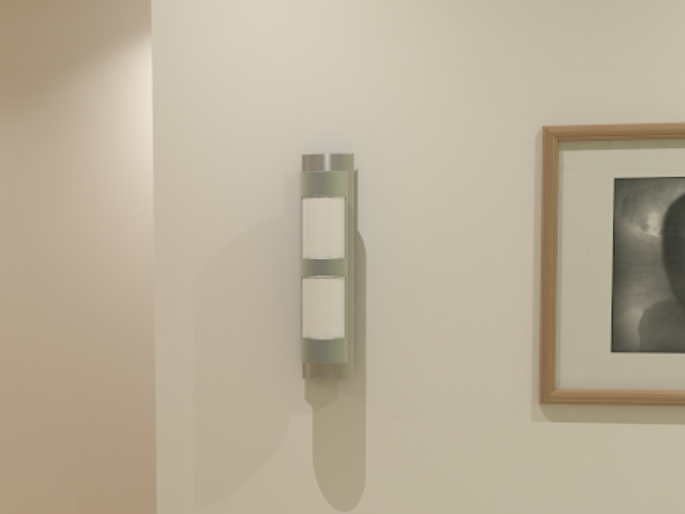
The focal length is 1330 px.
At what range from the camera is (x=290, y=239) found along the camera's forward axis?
11.5 ft

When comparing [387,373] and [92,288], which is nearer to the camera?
[387,373]

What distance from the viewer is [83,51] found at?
685 cm

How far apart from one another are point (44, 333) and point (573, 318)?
409cm

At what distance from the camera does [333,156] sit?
3443 mm

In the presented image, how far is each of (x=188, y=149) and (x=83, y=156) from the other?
346 centimetres

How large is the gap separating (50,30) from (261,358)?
388 cm

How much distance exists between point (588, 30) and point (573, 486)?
1141 millimetres

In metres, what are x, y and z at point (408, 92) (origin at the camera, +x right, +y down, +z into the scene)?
(0.16, -0.42, 3.46)

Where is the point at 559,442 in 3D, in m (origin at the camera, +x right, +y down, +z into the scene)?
(0.55, 0.47, 3.42)

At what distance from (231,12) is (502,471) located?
1.38 meters

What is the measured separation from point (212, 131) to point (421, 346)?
0.79 meters

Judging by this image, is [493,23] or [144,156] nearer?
[493,23]

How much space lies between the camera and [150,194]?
6813mm

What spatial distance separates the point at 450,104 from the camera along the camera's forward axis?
3.45m

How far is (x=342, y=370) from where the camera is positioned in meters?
3.45

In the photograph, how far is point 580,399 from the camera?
339 cm

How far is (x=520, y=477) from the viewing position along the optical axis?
135 inches

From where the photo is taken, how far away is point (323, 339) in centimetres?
335

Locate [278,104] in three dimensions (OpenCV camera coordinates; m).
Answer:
(-0.17, -0.40, 3.50)
